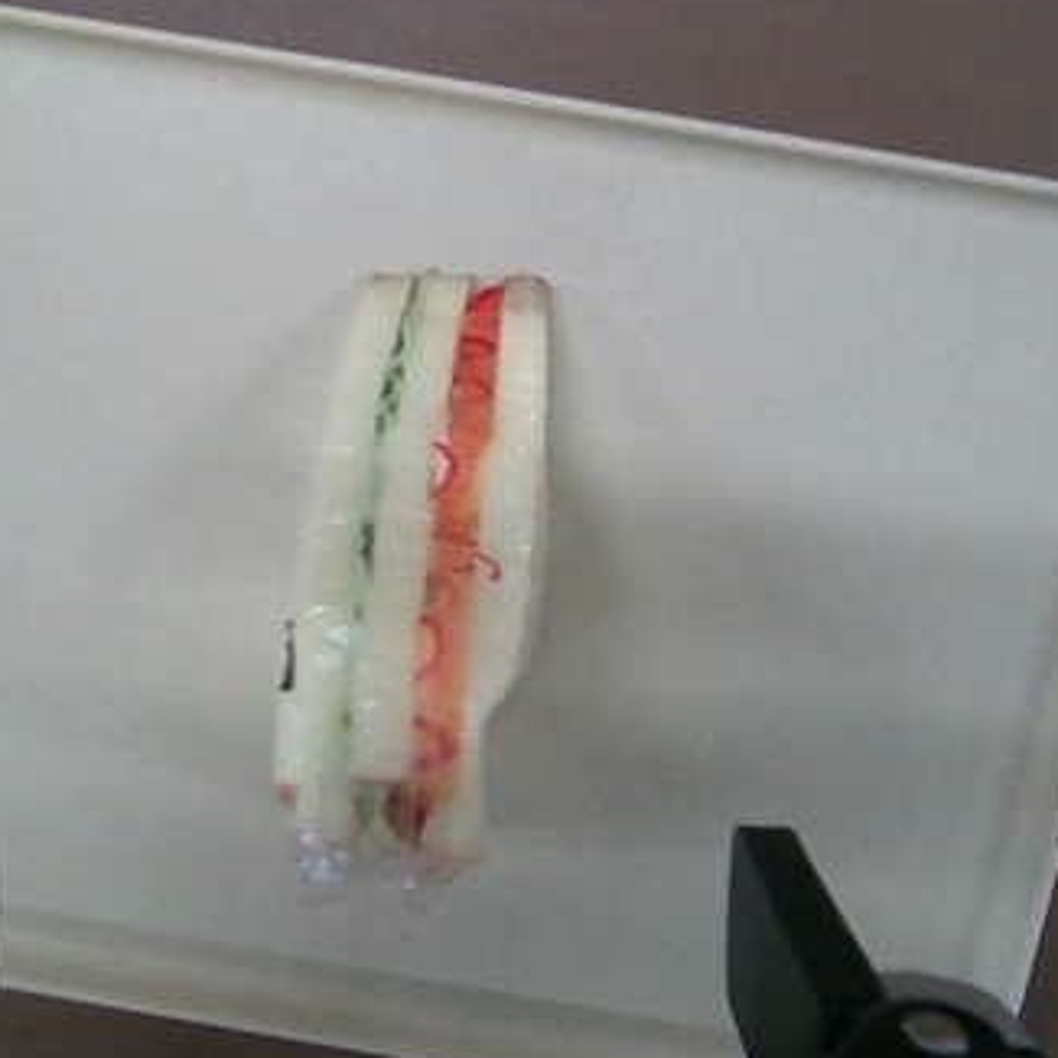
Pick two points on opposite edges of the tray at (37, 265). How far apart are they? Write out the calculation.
Real span ≈ 26.6 cm
Edge pixels: (317, 1039), (477, 89)
Span in the image = √((477 - 317)² + (1039 - 89)²) = 963 px
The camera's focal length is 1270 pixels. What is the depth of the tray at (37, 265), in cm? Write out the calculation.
Depth = focal length × real span / span in the image = 1270 × 26.6 / 963 = 35.1 cm
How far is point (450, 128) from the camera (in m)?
0.317
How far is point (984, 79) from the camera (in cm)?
31.1
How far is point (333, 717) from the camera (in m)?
0.283
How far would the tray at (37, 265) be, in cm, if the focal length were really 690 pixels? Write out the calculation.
Depth = focal length × real span / span in the image = 690 × 26.6 / 963 = 19.1 cm
